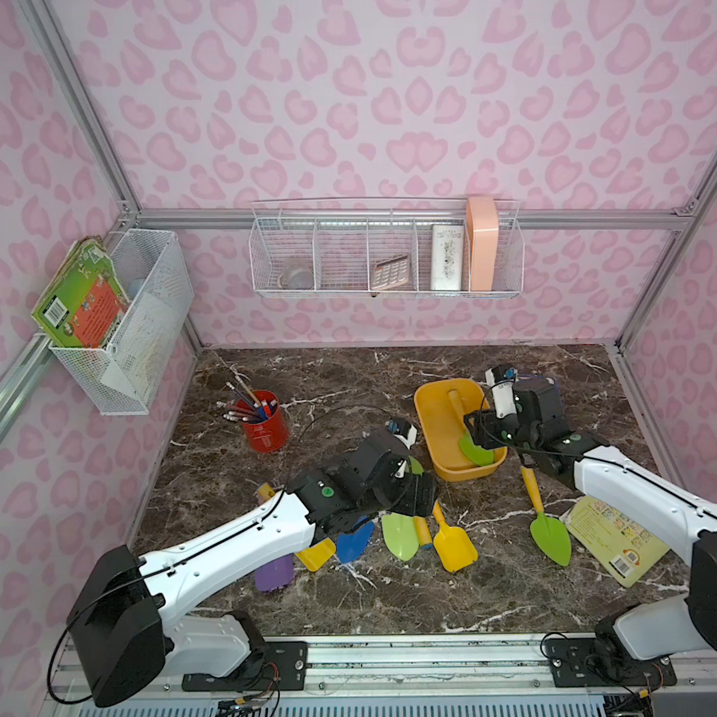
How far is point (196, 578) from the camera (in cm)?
44.1
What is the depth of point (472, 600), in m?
0.819
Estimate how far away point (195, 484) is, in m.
0.972
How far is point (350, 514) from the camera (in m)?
0.562
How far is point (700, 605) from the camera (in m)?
0.458
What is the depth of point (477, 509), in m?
0.931
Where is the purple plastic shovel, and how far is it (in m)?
(281, 572), 0.846 m
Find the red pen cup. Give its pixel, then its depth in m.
(268, 435), 0.965 m
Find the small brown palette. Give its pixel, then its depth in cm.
(391, 272), 96.1 cm
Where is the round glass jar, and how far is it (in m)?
(297, 278), 0.944 m
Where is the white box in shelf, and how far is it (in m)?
(446, 239), 0.936 m
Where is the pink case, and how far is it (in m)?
(482, 211), 0.839 m
